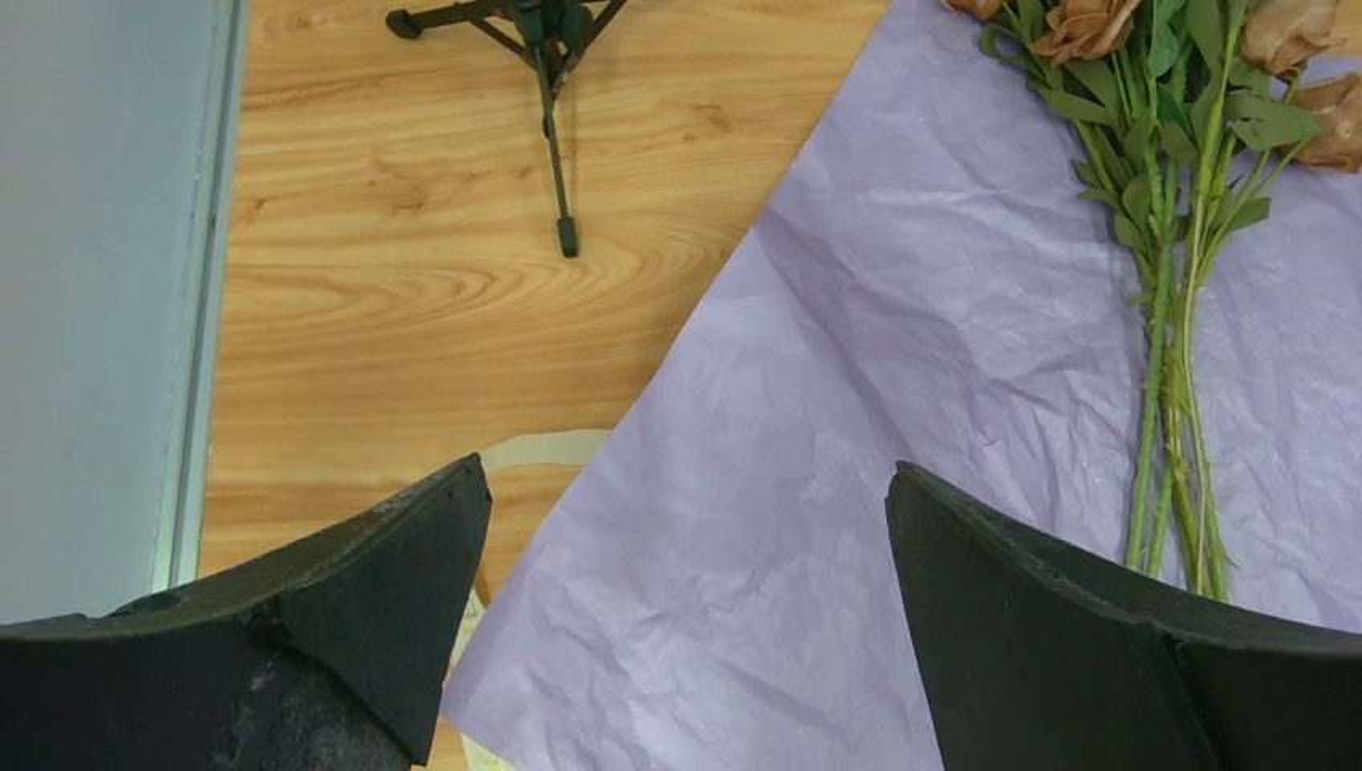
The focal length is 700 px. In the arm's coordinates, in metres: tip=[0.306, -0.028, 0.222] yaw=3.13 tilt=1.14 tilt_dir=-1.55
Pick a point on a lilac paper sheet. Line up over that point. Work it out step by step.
Lilac paper sheet: at (909, 330)
Where the gripper would land: (713, 522)
Gap right in the picture ≈ 0.100 m
Gap up in the picture ≈ 0.101 m
Picture right, in the arm's axes = (cos(yaw), sin(yaw)) = (cos(3.13), sin(3.13)) = (-1.000, 0.012)
Picture up, in the arm's axes = (-sin(yaw), cos(yaw)) = (-0.012, -1.000)
Move = gap right × picture right + gap up × picture up = 0.100 × (-1.000, 0.012) + 0.101 × (-0.012, -1.000) = (-0.101, -0.100) m
New position = tip + move = (0.306, -0.028) + (-0.101, -0.100) = (0.205, -0.128) m
Length of the move = √((-0.101)² + (-0.100)²) = 0.142 m
Lined up before the move (within 0.02 m)? 0.142 ≥ 0.02, so no
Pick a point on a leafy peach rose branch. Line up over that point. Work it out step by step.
Leafy peach rose branch: at (1150, 71)
Where the gripper would land: (713, 522)
Gap right in the picture ≈ 0.216 m
Gap up in the picture ≈ 0.221 m
Picture right, in the arm's axes = (cos(yaw), sin(yaw)) = (cos(3.13), sin(3.13)) = (-1.000, 0.012)
Picture up, in the arm's axes = (-sin(yaw), cos(yaw)) = (-0.012, -1.000)
Move = gap right × picture right + gap up × picture up = 0.216 × (-1.000, 0.012) + 0.221 × (-0.012, -1.000) = (-0.219, -0.218) m
New position = tip + move = (0.306, -0.028) + (-0.219, -0.218) = (0.087, -0.246) m
Length of the move = √((-0.219)² + (-0.218)²) = 0.309 m
Lined up before the move (within 0.02 m)? 0.309 ≥ 0.02, so no
